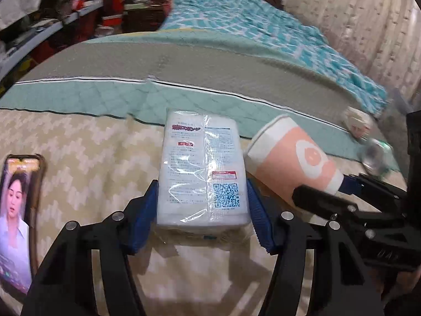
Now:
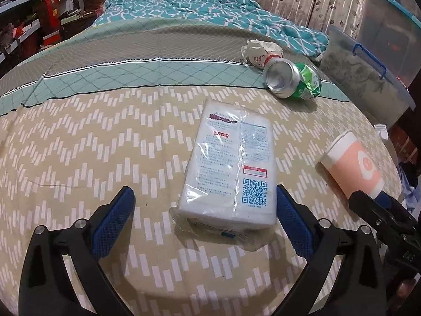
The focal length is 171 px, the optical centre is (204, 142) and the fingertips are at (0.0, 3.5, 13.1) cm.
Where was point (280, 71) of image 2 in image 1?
[378, 153]
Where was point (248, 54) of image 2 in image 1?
[349, 121]
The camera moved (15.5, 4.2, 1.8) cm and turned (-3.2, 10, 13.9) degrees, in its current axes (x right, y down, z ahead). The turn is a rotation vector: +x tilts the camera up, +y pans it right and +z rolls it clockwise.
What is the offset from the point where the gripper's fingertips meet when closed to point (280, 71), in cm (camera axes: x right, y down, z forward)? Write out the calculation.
Match in image 1: (378, 153)
Lens distortion: too large to triangulate
Depth by eye: about 21.5 cm
Right of the camera: about 11.2 cm
Down from the camera: about -10.4 cm
Offset = (right, down, depth) - fingertips = (11.2, -10.4, 21.5) - (0.0, 3.5, 13.1) = (11.2, -13.9, 8.4) cm
Is that point where the fingertips would close? no
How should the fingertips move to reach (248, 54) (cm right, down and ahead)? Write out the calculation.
Match in image 1: (349, 121)
Lens distortion: too large to triangulate
Depth by eye: about 28.6 cm
Right of the camera: about 8.5 cm
Down from the camera: about -16.7 cm
Offset = (right, down, depth) - fingertips = (8.5, -16.7, 28.6) - (0.0, 3.5, 13.1) = (8.5, -20.2, 15.5) cm
Is that point where the fingertips would close? no
